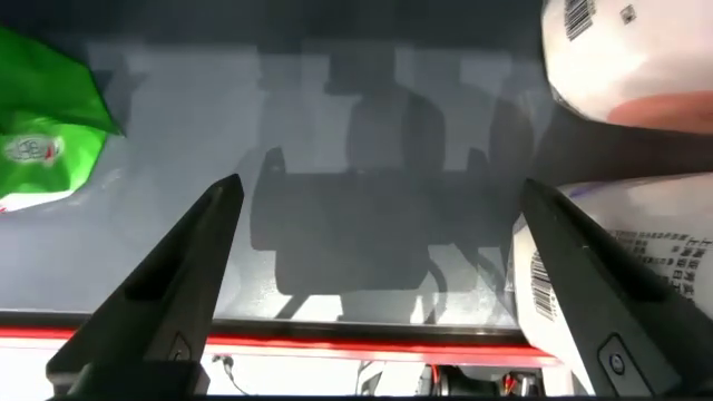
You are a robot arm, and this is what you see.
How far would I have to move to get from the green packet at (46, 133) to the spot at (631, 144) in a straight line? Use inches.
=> approx. 10.1 in
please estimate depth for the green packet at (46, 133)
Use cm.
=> approx. 14.2 cm
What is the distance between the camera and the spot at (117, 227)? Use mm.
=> approx. 167 mm
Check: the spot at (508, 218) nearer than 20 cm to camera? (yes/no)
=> yes
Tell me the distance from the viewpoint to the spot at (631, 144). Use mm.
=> approx. 173 mm
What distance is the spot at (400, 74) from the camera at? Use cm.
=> approx. 17.2 cm
